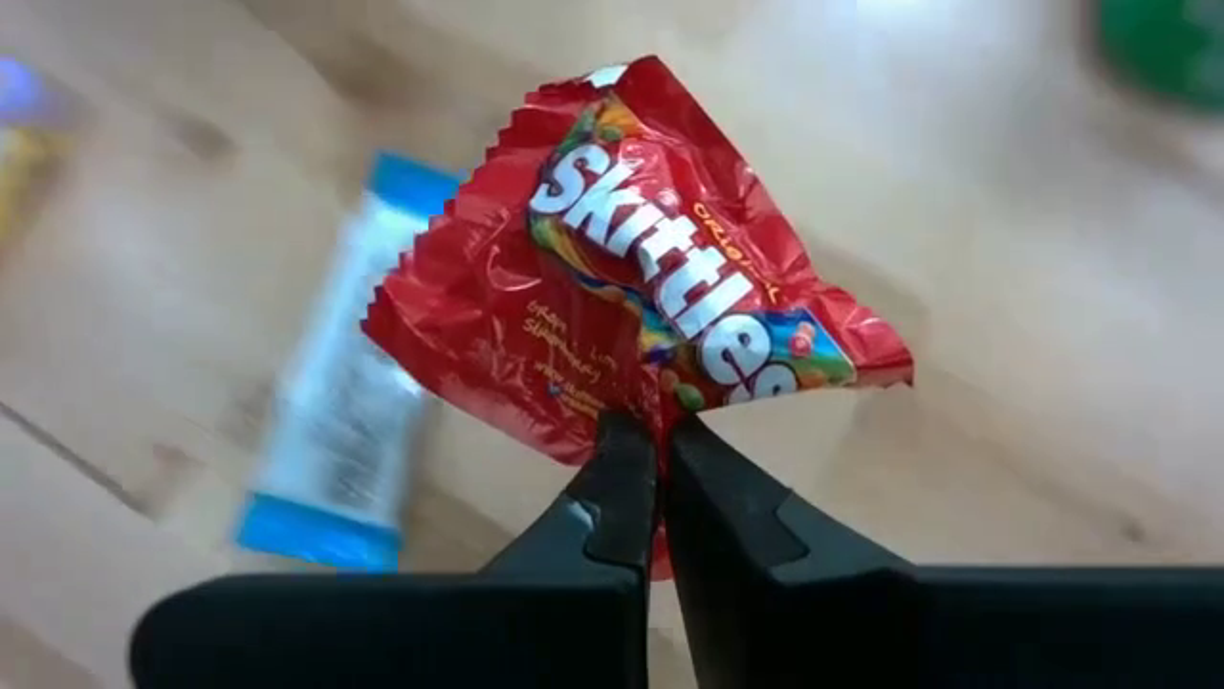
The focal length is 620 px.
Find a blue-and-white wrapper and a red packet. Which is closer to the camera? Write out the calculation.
Blue-and-white wrapper: at (345, 420), depth ≈ 13.6 cm
Red packet: at (641, 288), depth ≈ 9.4 cm
Compare the depths: 9.4 < 13.6
Answer: red packet
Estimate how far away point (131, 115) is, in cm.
16.7
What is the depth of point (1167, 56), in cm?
15.0
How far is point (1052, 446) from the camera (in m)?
0.148
